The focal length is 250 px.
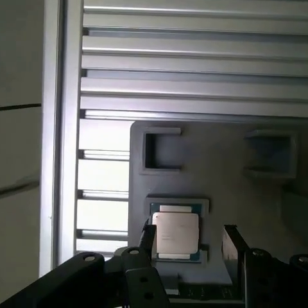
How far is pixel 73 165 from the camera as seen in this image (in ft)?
0.836

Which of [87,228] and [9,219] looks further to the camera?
[9,219]

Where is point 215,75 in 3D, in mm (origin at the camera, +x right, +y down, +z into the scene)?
(59, -76, 243)

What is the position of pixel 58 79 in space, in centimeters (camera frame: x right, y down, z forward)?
(-9.3, -7.3, 25.5)

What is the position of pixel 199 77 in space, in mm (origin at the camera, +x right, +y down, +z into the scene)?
(45, -74, 244)

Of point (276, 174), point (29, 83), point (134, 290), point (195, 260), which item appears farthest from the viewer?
point (29, 83)

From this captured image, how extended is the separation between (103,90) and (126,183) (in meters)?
0.094

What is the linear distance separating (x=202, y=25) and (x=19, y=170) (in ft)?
3.646

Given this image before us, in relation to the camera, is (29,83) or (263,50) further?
(29,83)

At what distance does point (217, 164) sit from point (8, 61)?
3.951 ft

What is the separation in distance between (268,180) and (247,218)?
0.041m

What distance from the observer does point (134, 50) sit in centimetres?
24.8

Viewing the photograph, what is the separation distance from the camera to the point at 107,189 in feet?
0.830

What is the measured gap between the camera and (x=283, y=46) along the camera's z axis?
0.235 meters

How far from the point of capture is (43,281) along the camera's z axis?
8.9cm

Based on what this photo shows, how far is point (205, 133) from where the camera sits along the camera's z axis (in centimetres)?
23.7

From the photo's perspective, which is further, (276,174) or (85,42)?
(85,42)

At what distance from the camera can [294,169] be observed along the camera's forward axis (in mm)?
193

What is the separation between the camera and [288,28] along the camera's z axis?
0.234m

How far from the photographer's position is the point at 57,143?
0.841 feet

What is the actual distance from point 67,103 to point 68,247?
0.143 m

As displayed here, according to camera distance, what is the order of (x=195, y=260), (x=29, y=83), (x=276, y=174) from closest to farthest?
(x=276, y=174), (x=195, y=260), (x=29, y=83)

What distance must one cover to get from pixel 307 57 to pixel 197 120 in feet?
0.399
